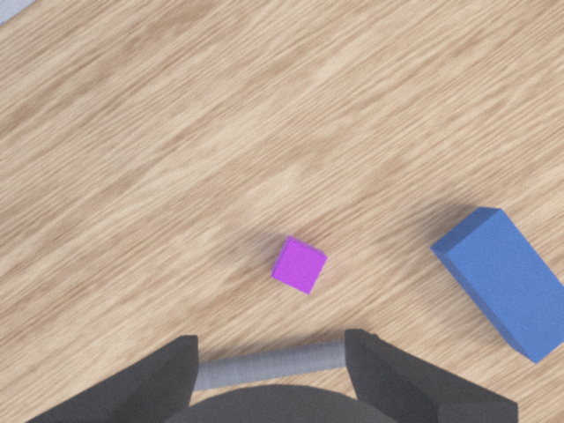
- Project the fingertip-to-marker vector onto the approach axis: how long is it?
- Estimated 8.2 cm.
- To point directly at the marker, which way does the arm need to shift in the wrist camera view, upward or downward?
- Down from the camera's view.
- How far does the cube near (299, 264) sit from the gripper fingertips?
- My estimate: 7.7 cm.
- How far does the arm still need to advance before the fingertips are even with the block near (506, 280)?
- 6.9 cm in the pointing direction.
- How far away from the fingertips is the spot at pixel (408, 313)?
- I'd put it at 13.1 cm.
